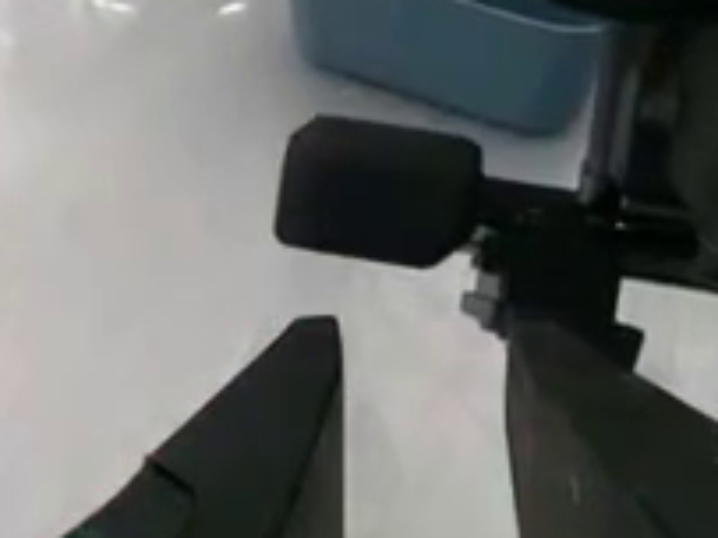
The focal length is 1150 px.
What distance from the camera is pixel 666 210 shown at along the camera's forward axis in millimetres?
234

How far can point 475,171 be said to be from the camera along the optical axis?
231 mm

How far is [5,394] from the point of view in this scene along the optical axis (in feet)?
1.17

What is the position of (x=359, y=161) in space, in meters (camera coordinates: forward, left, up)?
(0.226, 0.000, 0.022)

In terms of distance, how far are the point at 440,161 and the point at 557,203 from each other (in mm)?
31

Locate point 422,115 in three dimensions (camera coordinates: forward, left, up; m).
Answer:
(0.502, -0.027, 0.068)

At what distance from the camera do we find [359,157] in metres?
0.23

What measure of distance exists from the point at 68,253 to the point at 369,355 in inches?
4.49

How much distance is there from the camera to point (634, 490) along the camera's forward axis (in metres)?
0.08

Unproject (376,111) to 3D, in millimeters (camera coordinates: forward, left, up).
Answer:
(500, -7, 70)

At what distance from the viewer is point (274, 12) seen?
554 mm

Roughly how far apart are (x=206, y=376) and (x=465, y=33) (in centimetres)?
18.6

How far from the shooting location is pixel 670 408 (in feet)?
0.28

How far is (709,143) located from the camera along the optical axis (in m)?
0.20

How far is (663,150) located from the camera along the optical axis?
23.0 cm
